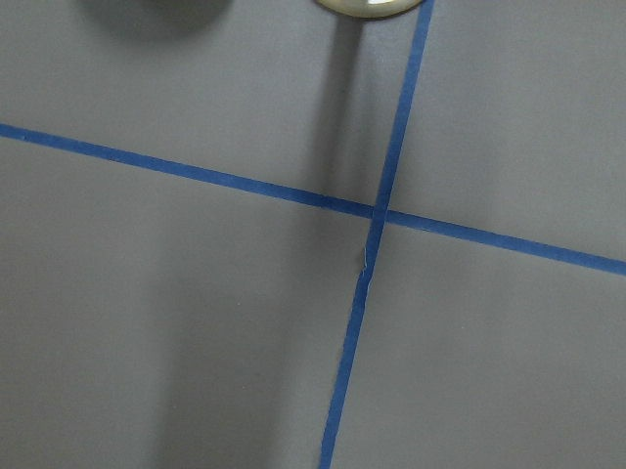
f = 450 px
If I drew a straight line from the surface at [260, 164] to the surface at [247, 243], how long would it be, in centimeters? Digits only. 6.2
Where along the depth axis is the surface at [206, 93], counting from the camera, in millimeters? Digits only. 355
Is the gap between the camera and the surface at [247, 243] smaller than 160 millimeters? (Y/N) N.
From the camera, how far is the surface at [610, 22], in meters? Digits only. 0.332
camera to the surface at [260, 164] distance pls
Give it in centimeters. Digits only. 34.8
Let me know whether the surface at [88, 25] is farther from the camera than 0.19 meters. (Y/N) Y.
